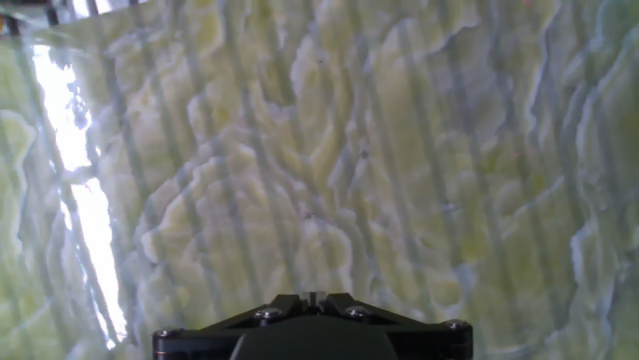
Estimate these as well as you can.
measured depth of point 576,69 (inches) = 16.7
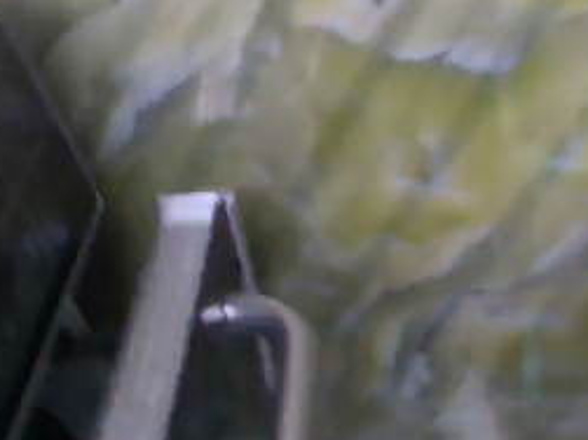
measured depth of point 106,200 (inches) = 17.4
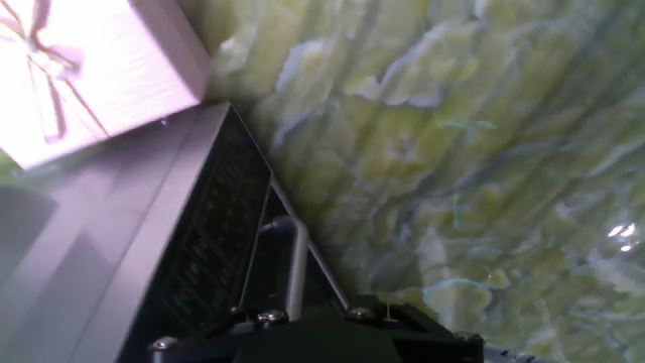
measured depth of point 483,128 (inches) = 15.4
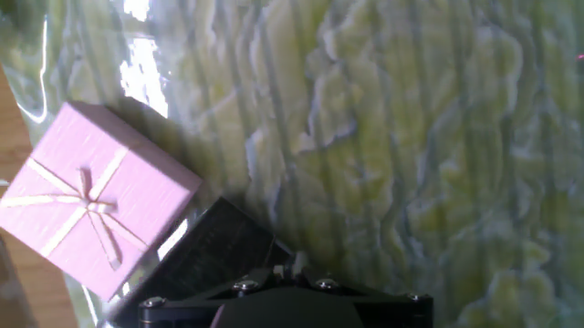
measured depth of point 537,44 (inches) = 16.8
